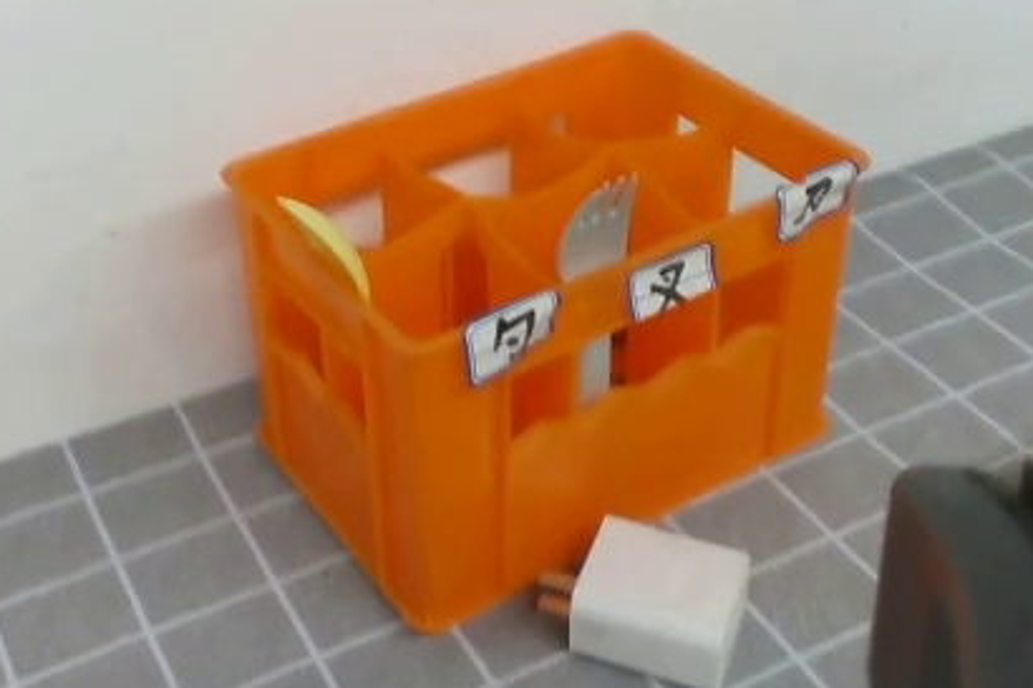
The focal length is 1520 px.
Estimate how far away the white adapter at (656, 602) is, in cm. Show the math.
Real size ≈ 6.3 cm
Endpoints: (560, 575), (737, 625)
Size in pixels = √((737 - 560)² + (625 - 575)²) = 184 px
Depth = focal length · real size / size in pixels = 1520 · 6.3 / 184 = 52.0 cm
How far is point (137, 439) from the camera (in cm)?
64.3
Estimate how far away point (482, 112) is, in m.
0.620
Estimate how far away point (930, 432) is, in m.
0.630
